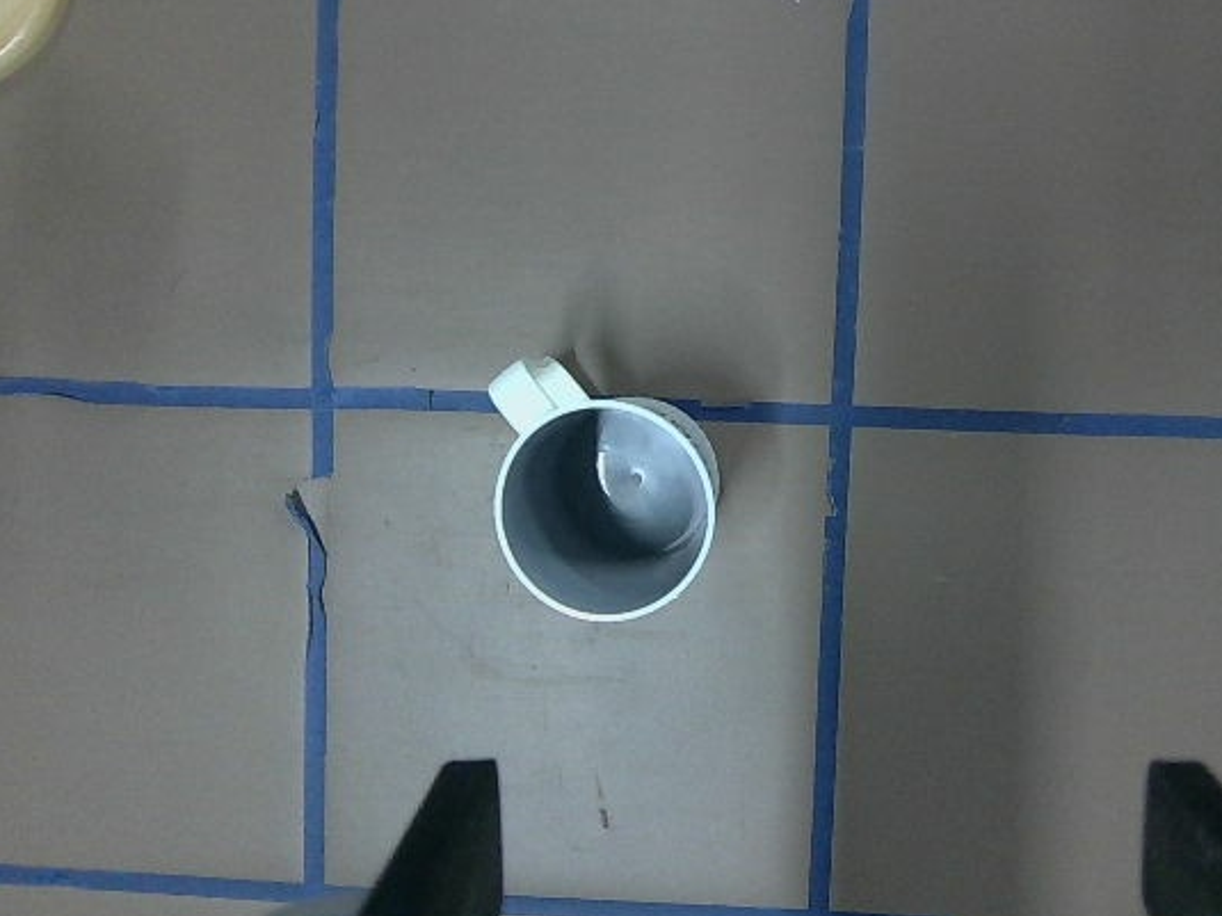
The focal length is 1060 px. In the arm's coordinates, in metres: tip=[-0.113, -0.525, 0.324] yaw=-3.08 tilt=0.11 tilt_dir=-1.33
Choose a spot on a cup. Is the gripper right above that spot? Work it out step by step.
Cup: pixel (606, 494)
Spot straight below the gripper: (780, 526)
Error right in the picture ≈ -0.080 m
Error up in the picture ≈ 0.016 m
Picture right, in the arm's axes = (cos(yaw), sin(yaw)) = (cos(-3.08), sin(-3.08)) = (-0.998, -0.062)
Picture up, in the arm's axes = (-sin(yaw), cos(yaw)) = (0.062, -0.998)
Move = error right · picture right + error up · picture up = -0.080 · (-0.998, -0.062) + 0.016 · (0.062, -0.998) = (0.081, -0.011) m
Target = tip + move = (-0.113, -0.525) + (0.081, -0.011) = (-0.032, -0.536) m
Length of the move = √(0.081² + (-0.011)²) = 0.082 m
Lined up (within 0.02 m)? 0.082 ≥ 0.02, so no
